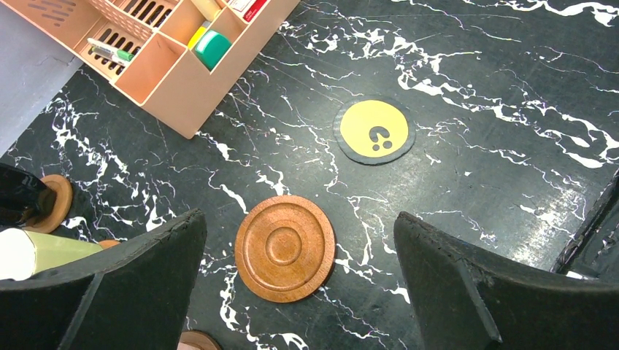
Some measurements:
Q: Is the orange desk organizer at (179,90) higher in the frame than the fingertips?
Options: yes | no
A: yes
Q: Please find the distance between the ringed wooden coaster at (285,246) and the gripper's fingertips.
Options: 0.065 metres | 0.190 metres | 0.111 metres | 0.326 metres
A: 0.190 metres
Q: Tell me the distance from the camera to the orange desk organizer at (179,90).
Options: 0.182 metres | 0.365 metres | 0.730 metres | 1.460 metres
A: 0.365 metres
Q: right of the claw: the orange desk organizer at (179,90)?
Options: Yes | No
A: No
